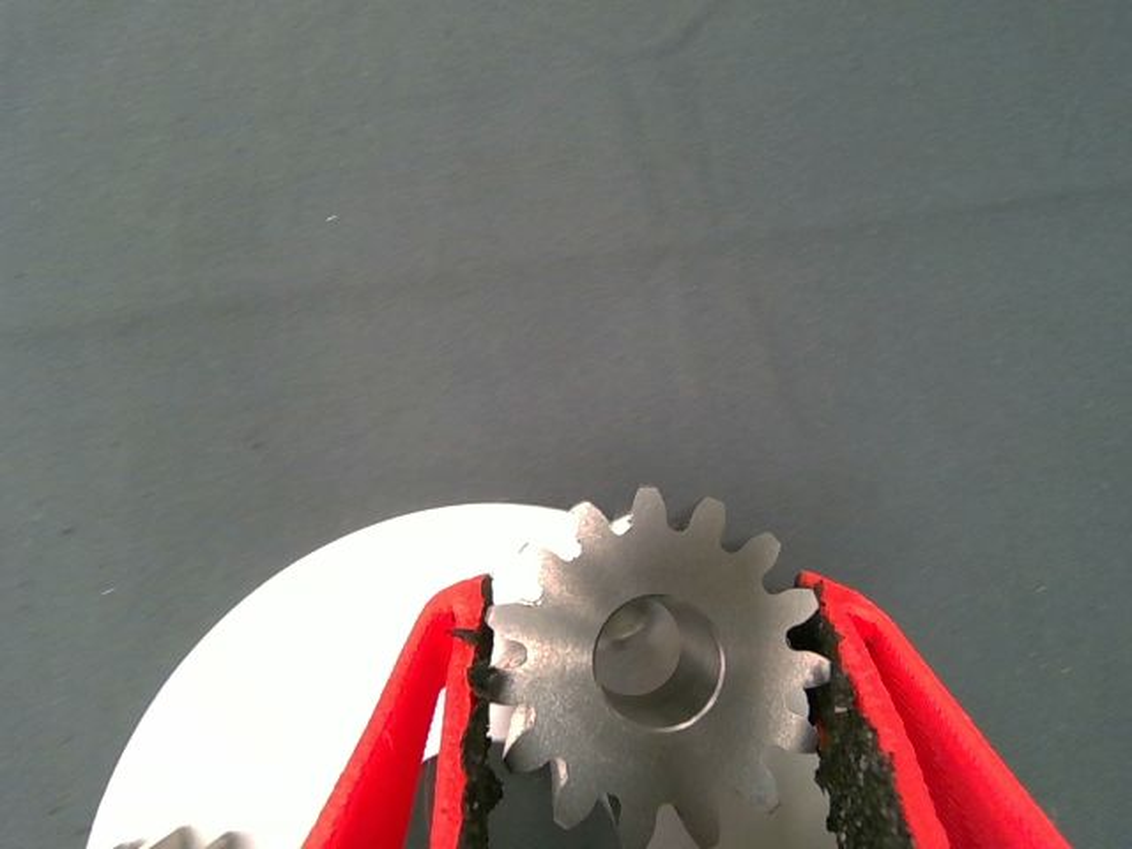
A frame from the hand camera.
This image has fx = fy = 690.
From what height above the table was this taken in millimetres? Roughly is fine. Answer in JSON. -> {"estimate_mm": 145}
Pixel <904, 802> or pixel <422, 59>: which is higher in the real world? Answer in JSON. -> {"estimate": "pixel <904, 802>"}
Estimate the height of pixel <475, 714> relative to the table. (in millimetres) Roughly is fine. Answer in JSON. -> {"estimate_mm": 65}
